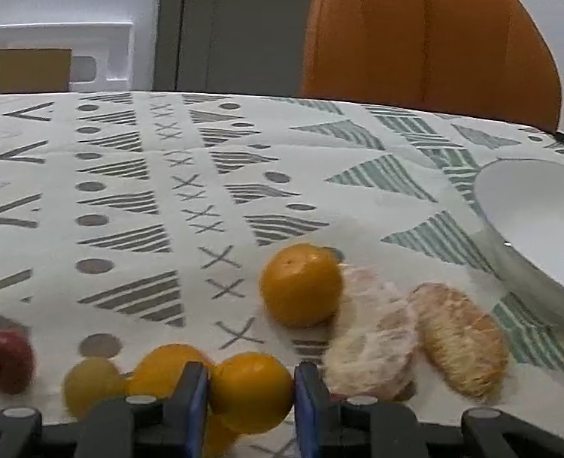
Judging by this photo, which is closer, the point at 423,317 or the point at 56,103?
the point at 423,317

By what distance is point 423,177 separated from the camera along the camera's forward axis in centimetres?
42.1

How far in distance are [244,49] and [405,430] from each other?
5.560ft

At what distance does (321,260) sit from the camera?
0.842ft

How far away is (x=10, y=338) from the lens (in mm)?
197

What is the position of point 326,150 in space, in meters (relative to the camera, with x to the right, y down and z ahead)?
(0.035, -0.061, 0.434)

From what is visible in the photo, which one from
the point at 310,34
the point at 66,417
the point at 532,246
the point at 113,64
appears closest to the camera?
the point at 66,417

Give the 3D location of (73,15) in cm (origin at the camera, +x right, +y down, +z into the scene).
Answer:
(-61.0, -63.8, 149.3)

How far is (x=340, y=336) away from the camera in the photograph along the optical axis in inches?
9.73

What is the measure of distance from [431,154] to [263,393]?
36.3 centimetres

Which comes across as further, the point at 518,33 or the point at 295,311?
the point at 518,33

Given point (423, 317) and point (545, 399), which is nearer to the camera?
point (545, 399)

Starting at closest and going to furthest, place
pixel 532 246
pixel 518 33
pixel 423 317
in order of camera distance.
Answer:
1. pixel 423 317
2. pixel 532 246
3. pixel 518 33

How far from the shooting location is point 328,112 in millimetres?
520

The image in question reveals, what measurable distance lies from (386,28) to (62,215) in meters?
0.610

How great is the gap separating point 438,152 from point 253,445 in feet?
1.103

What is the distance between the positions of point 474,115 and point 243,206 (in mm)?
656

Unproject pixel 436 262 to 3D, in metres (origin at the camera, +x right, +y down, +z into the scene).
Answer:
(0.090, 0.019, 0.317)

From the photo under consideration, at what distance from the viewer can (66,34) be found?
1.488 m

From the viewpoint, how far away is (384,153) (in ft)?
1.451

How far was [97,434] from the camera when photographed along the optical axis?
85mm

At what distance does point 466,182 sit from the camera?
42.5 centimetres

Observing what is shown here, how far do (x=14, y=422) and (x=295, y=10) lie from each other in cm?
171.7
